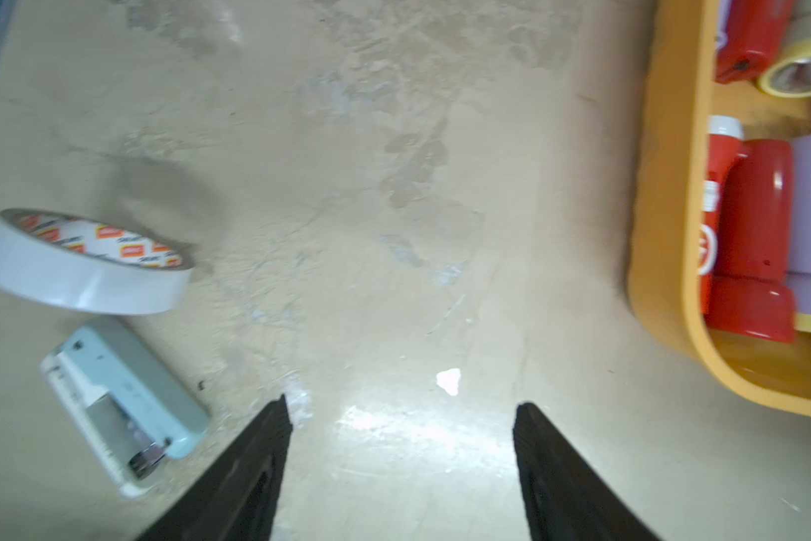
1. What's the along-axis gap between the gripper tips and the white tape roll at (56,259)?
approximately 74 millimeters
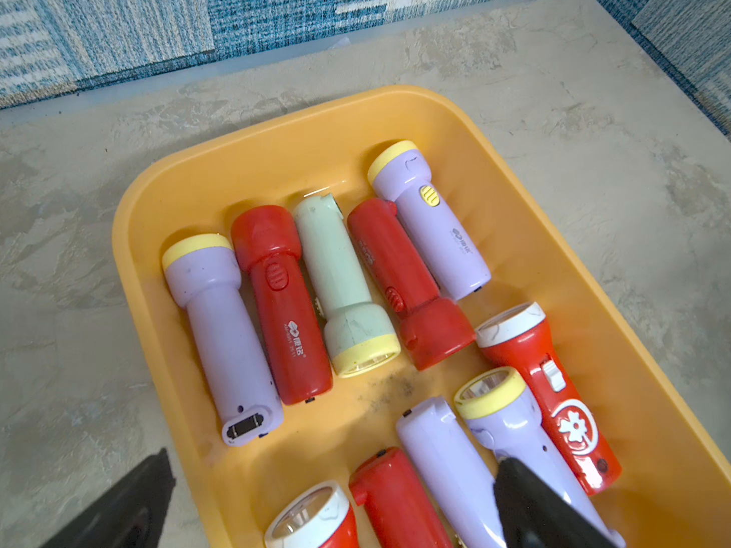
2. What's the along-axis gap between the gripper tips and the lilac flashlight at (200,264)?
approximately 127 millimeters
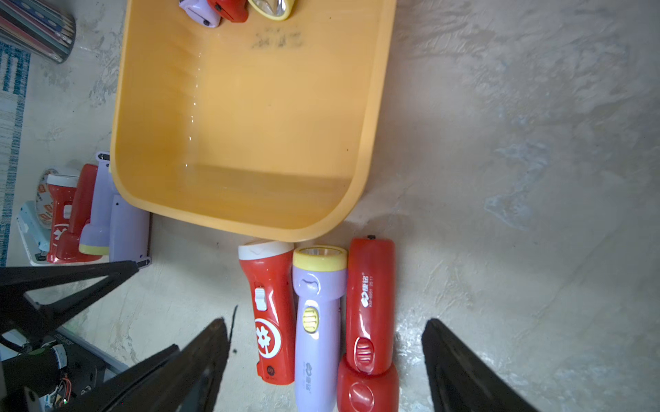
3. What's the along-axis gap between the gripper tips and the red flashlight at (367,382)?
approximately 33 millimeters
